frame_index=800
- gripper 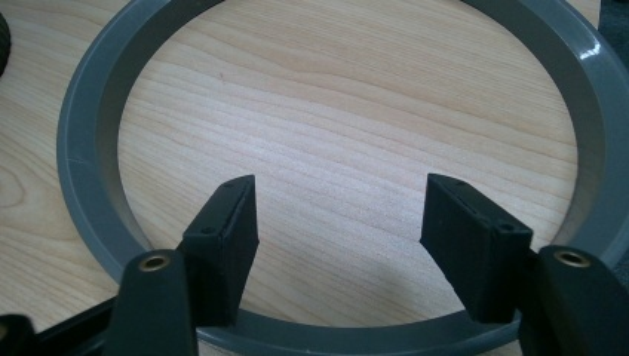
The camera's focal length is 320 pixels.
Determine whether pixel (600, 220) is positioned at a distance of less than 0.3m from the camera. Yes
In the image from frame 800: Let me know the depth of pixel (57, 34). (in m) 0.200
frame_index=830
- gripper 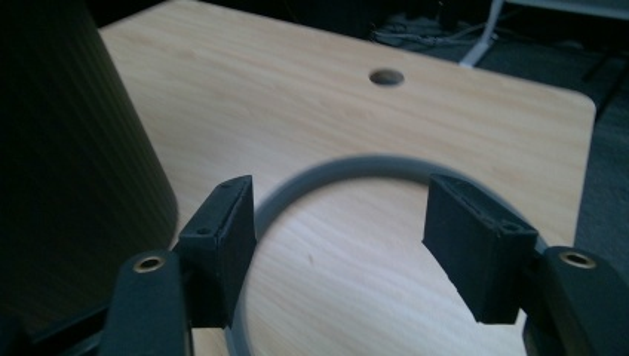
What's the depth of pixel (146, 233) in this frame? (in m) 0.251
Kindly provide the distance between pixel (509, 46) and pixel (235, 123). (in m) 1.998
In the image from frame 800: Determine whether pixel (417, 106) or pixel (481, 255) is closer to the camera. pixel (481, 255)
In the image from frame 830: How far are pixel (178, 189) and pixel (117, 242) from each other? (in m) 0.115
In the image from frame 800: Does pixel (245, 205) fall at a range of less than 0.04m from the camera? No
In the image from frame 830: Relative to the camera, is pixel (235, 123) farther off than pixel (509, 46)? No
